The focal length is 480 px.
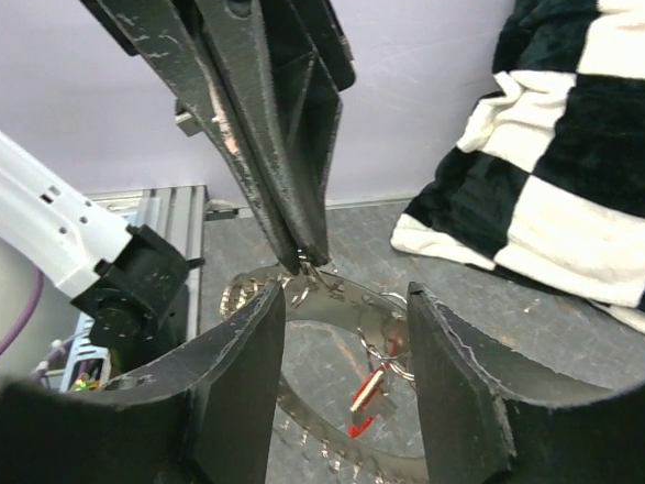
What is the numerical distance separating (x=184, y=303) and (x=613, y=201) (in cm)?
48.4

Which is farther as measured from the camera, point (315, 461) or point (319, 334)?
point (319, 334)

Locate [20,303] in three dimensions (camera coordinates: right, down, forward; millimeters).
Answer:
(-343, 69, 558)

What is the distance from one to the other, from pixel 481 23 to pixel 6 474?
28.30 inches

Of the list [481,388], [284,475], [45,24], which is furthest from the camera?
[45,24]

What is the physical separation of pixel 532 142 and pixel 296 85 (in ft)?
1.454

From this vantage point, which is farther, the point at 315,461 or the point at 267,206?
the point at 315,461

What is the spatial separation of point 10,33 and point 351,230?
47.2 centimetres

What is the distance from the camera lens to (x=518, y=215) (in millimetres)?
552

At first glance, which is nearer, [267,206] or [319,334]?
[267,206]

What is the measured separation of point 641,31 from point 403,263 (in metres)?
0.355

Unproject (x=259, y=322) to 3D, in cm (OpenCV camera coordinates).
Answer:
(-1.4, 1.9, 11.2)

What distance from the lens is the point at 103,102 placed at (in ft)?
2.093

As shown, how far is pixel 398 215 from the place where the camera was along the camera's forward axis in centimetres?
68.4

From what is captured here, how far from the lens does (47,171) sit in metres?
0.386

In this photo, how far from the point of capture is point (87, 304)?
15.63 inches

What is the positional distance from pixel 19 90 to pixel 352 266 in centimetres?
47.3

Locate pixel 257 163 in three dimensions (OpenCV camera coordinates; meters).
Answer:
(-0.019, -0.024, 0.147)

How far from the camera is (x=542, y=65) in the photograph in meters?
0.520

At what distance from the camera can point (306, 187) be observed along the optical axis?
15.8 centimetres

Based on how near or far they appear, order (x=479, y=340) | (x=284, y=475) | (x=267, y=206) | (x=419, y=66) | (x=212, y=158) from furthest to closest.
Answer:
(x=212, y=158)
(x=419, y=66)
(x=284, y=475)
(x=267, y=206)
(x=479, y=340)

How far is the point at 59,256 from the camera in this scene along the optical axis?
0.377 m

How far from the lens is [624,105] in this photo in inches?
17.97
